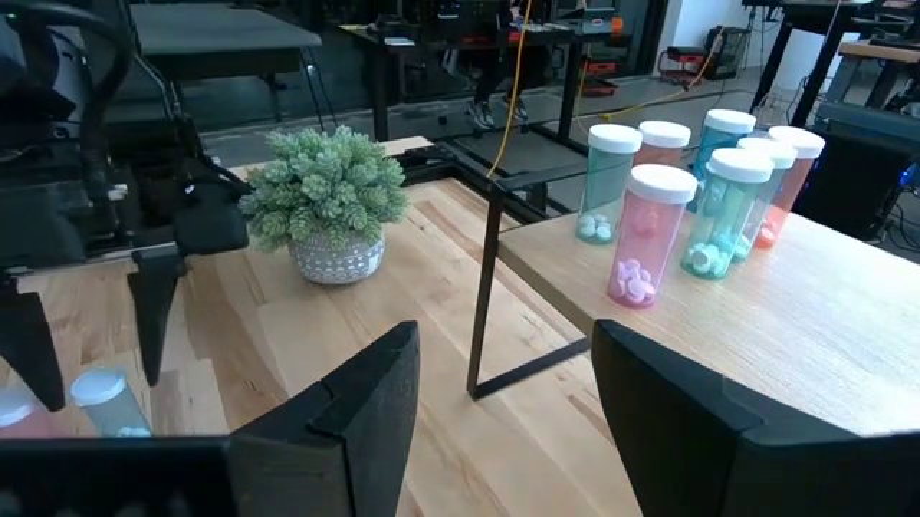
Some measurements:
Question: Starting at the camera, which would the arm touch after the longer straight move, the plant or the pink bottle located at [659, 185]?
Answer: the plant

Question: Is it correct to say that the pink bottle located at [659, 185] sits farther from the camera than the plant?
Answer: no

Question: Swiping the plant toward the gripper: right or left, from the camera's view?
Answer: right

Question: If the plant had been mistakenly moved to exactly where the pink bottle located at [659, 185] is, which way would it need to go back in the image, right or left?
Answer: left

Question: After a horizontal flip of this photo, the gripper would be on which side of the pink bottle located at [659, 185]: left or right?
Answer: right

